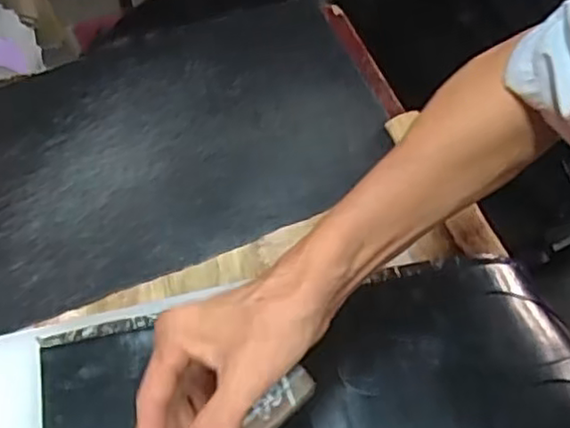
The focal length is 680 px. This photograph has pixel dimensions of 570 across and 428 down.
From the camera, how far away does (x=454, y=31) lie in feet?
5.389

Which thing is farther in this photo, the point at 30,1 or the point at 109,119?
the point at 30,1

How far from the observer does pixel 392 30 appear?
1.807 metres

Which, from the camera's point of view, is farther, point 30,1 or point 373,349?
point 30,1

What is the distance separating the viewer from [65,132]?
2.284ft

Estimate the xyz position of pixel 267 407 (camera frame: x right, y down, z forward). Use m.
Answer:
(-0.010, 0.105, 0.375)

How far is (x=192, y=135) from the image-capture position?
68.5 cm

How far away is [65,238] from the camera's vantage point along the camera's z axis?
0.610m

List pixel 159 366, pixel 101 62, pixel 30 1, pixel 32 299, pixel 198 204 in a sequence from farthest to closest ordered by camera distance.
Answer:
pixel 30 1 → pixel 101 62 → pixel 198 204 → pixel 32 299 → pixel 159 366

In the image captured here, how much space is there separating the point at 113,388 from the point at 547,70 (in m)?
0.352

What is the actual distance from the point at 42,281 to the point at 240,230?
17.8 cm

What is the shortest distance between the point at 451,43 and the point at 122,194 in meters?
1.251

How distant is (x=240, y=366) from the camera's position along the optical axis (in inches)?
14.36

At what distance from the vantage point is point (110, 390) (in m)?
0.477

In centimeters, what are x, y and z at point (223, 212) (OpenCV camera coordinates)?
(-5.8, -0.1, 63.3)

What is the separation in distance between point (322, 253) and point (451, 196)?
100 mm

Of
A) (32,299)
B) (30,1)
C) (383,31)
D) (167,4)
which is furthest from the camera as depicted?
(30,1)

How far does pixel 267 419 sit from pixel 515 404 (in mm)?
200

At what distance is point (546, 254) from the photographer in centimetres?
156.9

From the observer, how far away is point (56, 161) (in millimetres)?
674

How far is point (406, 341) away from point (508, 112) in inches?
6.96

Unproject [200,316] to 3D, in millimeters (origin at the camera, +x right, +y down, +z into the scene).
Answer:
(-48, 58, 389)

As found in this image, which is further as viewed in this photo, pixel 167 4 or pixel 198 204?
pixel 167 4
